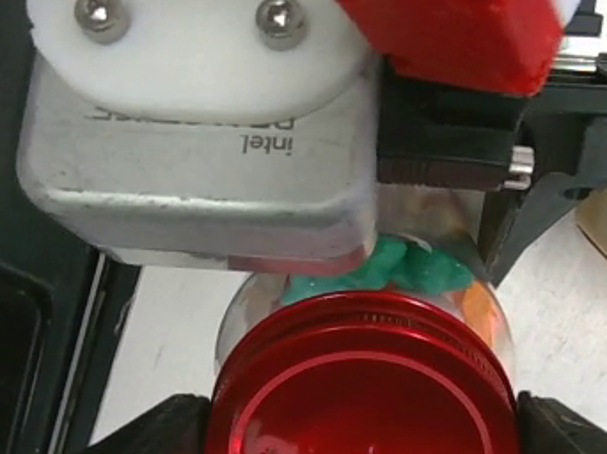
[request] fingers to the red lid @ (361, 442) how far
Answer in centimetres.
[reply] The Euclidean distance from the gripper fingertips to the red lid @ (361, 442) is 1.8 cm.
